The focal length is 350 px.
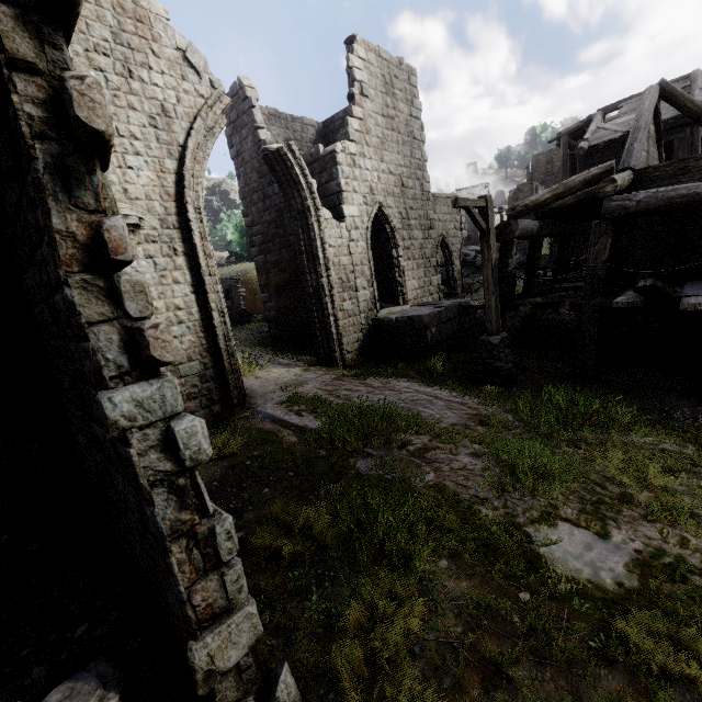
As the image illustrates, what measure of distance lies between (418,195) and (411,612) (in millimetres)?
15160

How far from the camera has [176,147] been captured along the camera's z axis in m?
7.94

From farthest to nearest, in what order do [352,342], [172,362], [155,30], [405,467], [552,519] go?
[352,342]
[155,30]
[405,467]
[552,519]
[172,362]

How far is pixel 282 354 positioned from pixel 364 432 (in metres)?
7.41

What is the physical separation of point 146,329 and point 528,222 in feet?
36.4

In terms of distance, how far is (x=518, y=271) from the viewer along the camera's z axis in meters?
24.1

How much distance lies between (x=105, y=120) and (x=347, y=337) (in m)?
9.91

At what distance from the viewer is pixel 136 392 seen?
2641 millimetres

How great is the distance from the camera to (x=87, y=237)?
278 centimetres

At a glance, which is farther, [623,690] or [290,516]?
[290,516]

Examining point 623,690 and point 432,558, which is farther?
point 432,558

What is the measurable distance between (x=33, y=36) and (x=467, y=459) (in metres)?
6.80

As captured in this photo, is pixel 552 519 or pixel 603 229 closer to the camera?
pixel 552 519

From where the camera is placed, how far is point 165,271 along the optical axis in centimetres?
780

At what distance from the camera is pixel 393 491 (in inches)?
195

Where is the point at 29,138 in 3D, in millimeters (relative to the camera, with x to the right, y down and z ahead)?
(-2137, -1409, 2330)

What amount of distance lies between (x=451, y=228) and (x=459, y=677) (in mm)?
19938

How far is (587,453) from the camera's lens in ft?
19.4

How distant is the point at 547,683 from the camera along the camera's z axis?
118 inches

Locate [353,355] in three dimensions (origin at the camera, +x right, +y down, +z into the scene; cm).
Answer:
(10, 17, 1241)

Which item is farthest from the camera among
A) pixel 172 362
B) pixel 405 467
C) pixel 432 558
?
pixel 405 467

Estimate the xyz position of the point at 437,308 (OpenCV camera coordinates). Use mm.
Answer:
(3041, -1492, 12398)

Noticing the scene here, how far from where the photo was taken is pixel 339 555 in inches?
172
